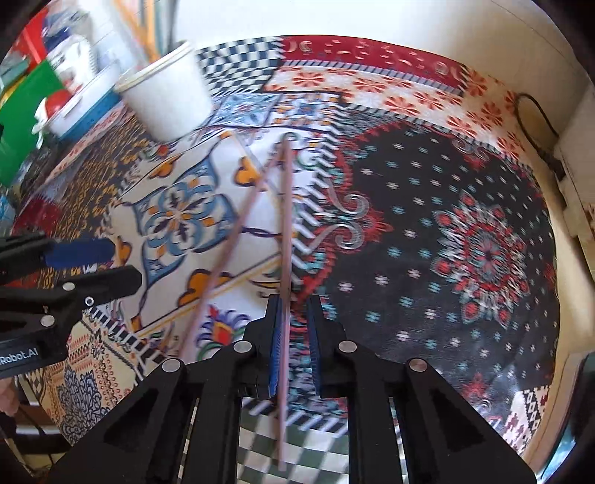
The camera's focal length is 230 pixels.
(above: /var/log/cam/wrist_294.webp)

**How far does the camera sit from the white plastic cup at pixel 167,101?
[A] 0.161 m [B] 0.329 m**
A

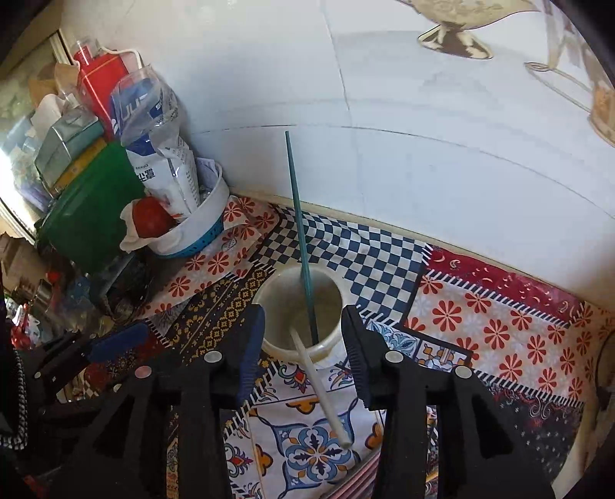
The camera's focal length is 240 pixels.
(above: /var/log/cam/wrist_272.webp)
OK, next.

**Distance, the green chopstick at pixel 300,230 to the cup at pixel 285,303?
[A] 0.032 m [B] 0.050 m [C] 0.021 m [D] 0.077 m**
D

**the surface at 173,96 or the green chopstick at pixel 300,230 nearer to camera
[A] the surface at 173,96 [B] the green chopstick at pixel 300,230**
B

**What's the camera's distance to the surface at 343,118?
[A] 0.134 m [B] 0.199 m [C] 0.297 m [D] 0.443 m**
B

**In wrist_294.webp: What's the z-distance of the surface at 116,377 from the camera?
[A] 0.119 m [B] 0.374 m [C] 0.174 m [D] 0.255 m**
A

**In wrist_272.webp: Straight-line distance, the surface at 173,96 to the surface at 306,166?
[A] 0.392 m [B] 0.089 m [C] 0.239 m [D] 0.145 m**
C

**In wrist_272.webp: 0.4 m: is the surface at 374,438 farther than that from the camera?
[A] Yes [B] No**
B

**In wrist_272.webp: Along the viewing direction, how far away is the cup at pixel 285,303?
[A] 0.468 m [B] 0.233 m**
B

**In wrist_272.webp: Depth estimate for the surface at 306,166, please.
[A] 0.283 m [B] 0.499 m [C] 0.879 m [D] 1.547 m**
A

